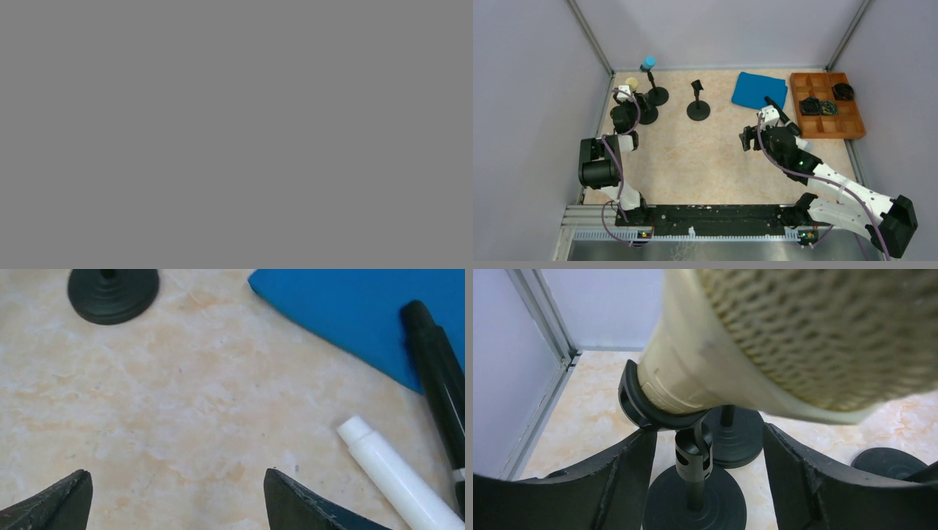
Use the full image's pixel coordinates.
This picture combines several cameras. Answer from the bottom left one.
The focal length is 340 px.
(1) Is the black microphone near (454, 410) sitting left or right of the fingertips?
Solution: right
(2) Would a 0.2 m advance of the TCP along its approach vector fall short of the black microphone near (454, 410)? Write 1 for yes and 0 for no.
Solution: 0
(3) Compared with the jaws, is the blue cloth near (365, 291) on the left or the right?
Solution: right
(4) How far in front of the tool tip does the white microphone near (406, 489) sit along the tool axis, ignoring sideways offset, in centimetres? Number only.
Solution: 6.1
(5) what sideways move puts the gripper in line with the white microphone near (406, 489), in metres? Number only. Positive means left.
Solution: -0.184
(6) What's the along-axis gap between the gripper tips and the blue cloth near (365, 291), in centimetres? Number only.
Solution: 25.9
